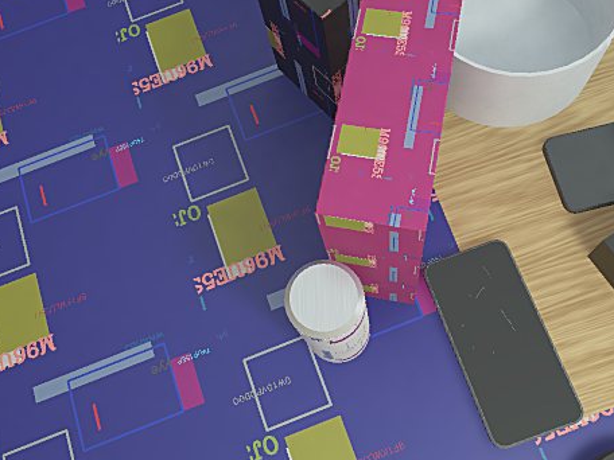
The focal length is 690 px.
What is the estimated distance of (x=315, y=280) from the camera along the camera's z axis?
460 millimetres

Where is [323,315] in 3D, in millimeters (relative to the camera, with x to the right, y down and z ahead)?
(11, 55, 452)

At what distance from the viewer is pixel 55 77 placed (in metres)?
0.691

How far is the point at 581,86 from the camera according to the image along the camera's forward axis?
59.1cm

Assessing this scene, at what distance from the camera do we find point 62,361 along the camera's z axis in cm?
60.2

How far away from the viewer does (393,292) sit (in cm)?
55.2

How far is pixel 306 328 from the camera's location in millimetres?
451

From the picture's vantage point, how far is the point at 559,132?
0.612 m

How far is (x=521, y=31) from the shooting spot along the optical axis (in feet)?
2.107

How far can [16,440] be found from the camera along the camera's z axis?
1.922 ft
